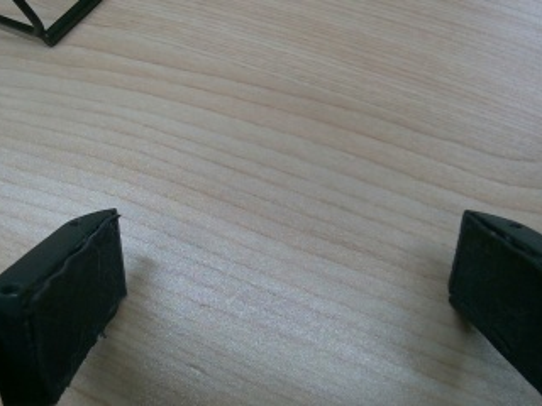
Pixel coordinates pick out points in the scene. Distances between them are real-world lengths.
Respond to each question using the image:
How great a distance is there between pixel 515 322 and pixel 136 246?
9.0 cm

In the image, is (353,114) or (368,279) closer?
(368,279)

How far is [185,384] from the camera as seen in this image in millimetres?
87

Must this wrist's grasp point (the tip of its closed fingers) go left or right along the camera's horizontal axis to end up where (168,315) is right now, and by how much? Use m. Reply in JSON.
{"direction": "left", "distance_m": 0.030}

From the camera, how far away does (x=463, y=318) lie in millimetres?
97

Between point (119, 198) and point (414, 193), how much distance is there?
0.293 ft

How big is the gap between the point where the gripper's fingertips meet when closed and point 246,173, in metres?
0.019

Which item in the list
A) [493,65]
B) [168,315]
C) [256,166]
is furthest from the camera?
[493,65]

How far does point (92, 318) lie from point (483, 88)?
143mm

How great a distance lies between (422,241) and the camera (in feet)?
0.349

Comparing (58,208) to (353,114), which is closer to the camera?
(58,208)

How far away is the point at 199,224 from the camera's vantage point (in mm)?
106

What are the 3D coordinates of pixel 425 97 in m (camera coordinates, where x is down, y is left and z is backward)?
(-0.037, -0.054, -0.132)

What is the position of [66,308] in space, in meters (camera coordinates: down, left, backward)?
(0.018, 0.036, -0.062)

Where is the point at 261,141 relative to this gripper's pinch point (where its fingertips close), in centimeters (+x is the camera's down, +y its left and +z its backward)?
(-2.7, 0.7, -0.8)

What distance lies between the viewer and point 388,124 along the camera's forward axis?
0.412 ft

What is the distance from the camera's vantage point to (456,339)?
0.311 ft

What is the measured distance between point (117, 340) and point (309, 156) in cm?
7.6

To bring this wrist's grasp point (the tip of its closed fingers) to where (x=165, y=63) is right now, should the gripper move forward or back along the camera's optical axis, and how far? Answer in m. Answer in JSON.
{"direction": "forward", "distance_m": 0.023}

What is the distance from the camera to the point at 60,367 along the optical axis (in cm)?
6.0

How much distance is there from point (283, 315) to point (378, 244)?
34 millimetres

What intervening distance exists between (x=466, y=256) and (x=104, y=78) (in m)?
0.128

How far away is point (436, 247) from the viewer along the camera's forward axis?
0.347 feet

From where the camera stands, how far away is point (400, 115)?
0.127 meters

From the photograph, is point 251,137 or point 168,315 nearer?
point 168,315

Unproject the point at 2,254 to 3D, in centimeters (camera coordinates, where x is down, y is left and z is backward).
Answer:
(1.5, 7.6, -10.0)

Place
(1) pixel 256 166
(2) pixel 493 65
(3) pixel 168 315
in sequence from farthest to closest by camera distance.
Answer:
(2) pixel 493 65
(1) pixel 256 166
(3) pixel 168 315
